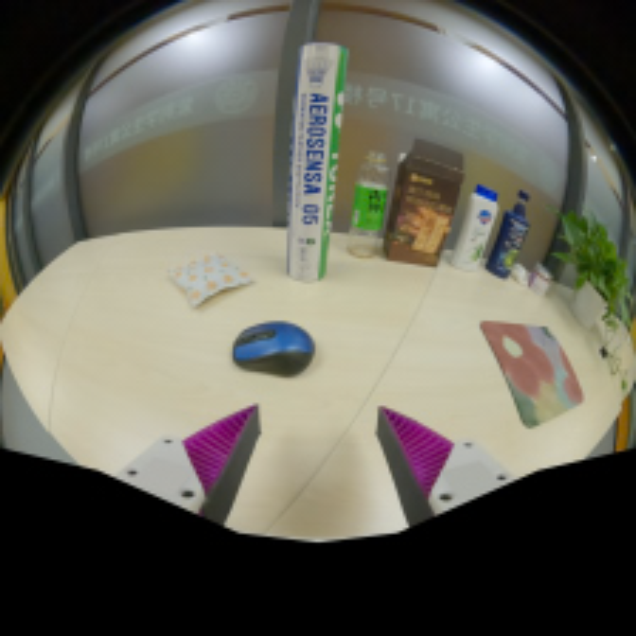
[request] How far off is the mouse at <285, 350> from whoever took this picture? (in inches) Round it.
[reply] Roughly 10 inches.
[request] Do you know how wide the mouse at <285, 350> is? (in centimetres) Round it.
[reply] Approximately 6 centimetres.
